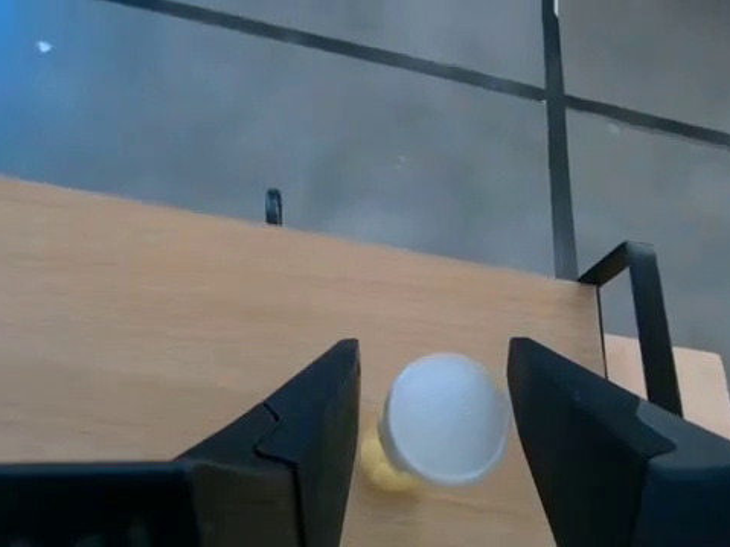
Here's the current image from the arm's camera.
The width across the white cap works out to 0.025 meters.
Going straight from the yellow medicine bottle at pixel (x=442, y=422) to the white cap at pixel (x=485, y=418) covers 0.009 meters.
